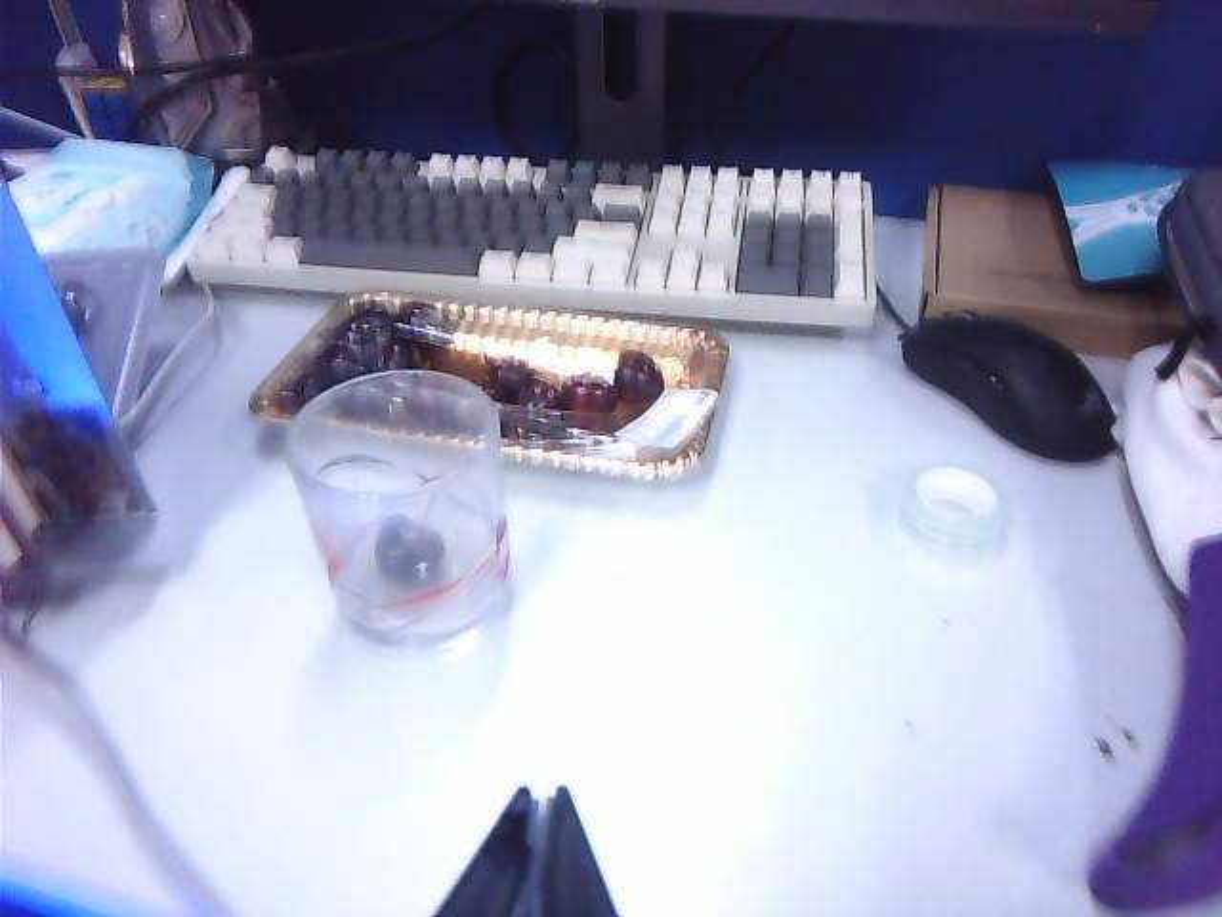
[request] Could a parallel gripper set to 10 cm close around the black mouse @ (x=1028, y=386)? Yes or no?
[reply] yes
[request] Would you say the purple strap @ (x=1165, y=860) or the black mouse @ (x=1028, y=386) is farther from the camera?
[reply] the black mouse
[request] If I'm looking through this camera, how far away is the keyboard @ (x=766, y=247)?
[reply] 54.7 cm
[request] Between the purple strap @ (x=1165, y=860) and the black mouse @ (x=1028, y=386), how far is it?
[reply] 25.7 cm
